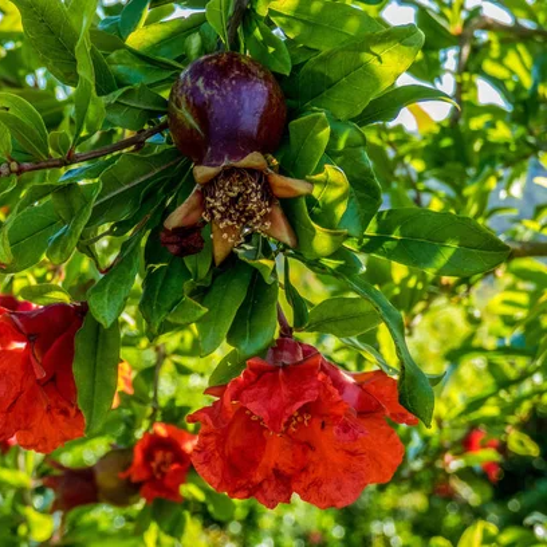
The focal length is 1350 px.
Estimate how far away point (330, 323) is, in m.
0.434
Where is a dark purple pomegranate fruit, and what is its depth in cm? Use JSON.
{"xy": [229, 152], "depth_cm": 39.0}
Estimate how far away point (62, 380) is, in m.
0.447
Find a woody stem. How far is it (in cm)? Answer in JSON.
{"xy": [85, 154], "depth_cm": 40.9}
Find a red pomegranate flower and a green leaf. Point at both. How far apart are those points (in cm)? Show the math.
Red pomegranate flower: at (300, 429), depth ~ 42.7 cm
Green leaf: at (433, 241), depth ~ 41.4 cm
Gap in the image plane ~ 7.1 cm
Depth gap = 42.7 - 41.4 = 1.3 cm
Straight-line distance = sqrt(gap in the image plane**2 + depth gap**2) = sqrt(7.1**2 + 1.3**2) = 7.2 cm
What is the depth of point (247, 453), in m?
0.427
